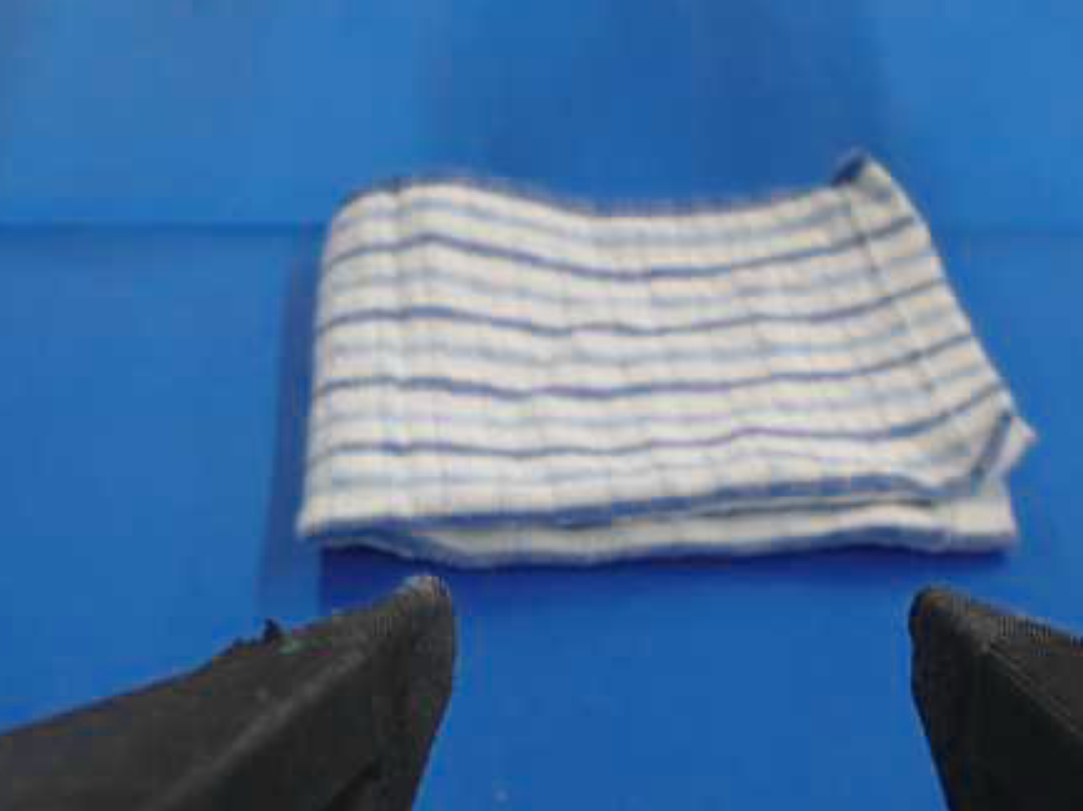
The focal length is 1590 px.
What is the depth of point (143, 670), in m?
0.36
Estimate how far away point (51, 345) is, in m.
0.44
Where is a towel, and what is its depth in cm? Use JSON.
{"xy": [655, 363], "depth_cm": 43.9}
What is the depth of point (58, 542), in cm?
38.8
